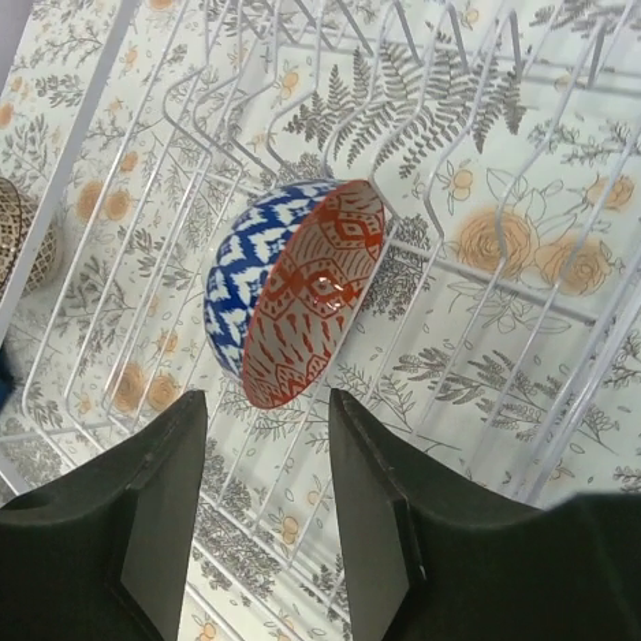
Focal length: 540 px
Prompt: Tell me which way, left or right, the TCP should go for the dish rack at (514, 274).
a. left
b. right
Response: b.

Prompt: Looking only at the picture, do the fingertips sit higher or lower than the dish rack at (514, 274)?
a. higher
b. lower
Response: b.

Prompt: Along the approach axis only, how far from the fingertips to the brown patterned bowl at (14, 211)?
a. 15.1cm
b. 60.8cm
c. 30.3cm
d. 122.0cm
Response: c.

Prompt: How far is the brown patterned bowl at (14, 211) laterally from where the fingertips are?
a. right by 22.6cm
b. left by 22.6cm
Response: b.

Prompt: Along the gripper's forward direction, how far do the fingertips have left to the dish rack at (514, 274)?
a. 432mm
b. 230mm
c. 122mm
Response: c.

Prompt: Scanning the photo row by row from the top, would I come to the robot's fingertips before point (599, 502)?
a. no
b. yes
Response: b.

